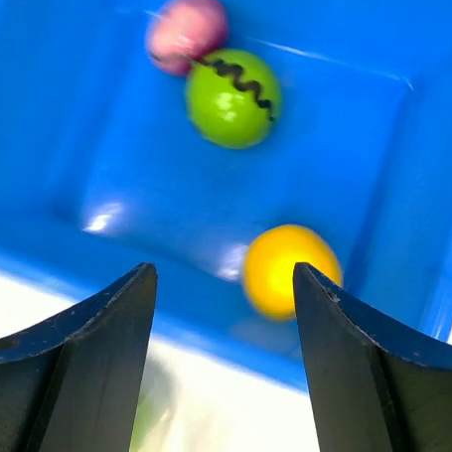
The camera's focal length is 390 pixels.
Considering only the image's vertical axis, the way the green striped fruit located at column 233, row 98 lies from the purple-pink fruit located at column 186, row 30 is down.
To align with the gripper, the purple-pink fruit located at column 186, row 30 must be shifted in the image frame to the right.
